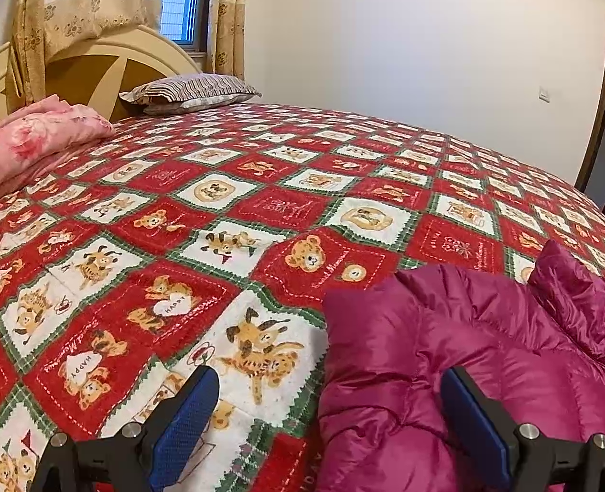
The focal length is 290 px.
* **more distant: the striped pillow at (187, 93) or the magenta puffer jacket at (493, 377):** the striped pillow
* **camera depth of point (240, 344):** 153 mm
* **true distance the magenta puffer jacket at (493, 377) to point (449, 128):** 1938 mm
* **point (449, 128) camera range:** 1638 mm
